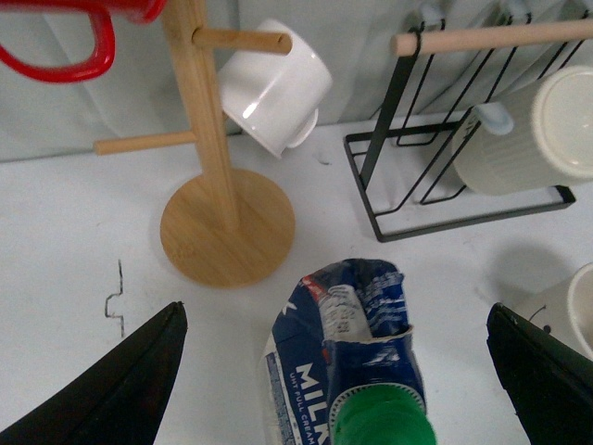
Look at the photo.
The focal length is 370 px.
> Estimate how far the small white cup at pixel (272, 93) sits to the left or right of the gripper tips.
Left 2.4 cm
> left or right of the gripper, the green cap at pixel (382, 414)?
Right
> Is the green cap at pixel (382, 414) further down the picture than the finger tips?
Yes
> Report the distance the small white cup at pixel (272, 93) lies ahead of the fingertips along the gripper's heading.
16.8 cm
